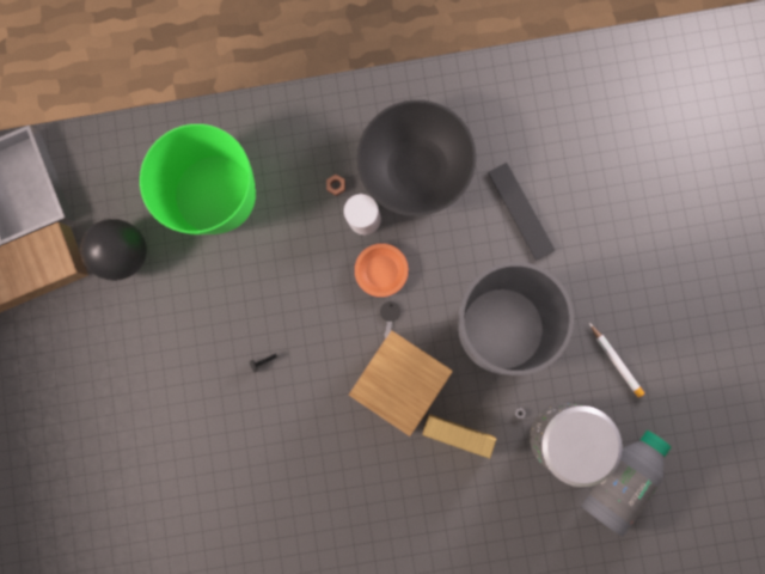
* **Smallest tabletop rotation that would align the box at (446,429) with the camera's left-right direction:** 19°
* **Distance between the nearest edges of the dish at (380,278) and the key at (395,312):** 9 millimetres
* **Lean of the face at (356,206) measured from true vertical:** 90°
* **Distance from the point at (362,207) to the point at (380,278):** 82 millimetres
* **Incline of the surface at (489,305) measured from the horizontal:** 0°
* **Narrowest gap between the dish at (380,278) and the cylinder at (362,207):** 16 millimetres
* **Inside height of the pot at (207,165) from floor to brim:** 72 millimetres
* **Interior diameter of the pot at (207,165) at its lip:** 111 millimetres
